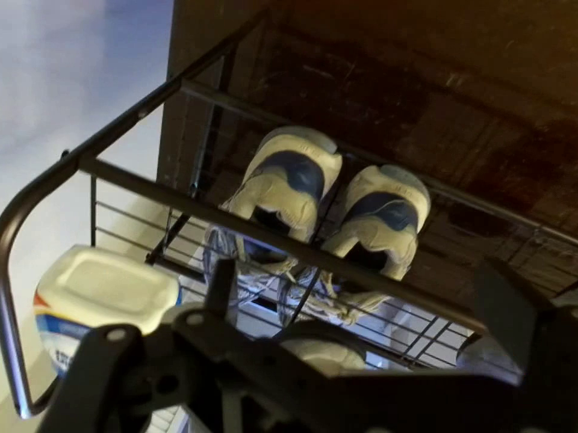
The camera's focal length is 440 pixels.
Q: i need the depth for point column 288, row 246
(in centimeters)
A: 37.1 centimeters
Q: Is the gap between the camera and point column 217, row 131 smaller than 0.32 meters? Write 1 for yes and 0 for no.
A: 0
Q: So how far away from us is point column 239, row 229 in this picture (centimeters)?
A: 36.7 centimeters
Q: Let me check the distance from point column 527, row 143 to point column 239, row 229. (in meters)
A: 0.397 meters
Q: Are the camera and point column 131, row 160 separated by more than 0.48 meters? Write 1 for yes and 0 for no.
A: 1
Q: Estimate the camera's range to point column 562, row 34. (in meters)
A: 0.478 meters
